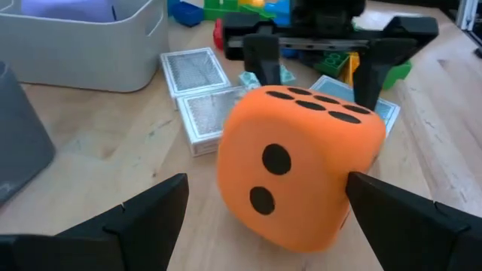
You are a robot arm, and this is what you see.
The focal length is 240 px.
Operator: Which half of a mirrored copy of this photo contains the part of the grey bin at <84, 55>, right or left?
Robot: Right
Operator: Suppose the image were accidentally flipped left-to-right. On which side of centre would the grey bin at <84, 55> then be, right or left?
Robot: Right
